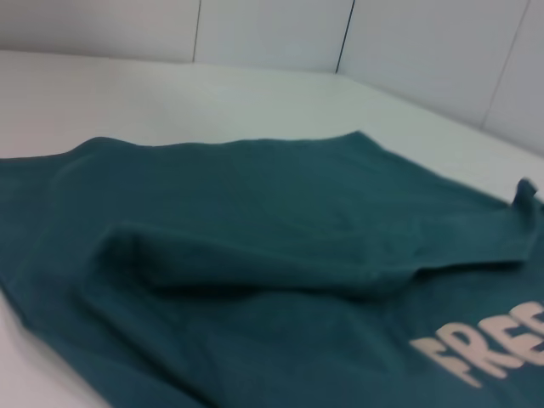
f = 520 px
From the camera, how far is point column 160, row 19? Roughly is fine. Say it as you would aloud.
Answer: Nine hundred thirty-seven millimetres.
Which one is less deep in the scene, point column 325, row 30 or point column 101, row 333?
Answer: Point column 101, row 333.
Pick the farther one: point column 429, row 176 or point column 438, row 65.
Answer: Point column 438, row 65.
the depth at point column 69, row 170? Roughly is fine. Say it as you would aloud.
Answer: Four hundred seventy millimetres.
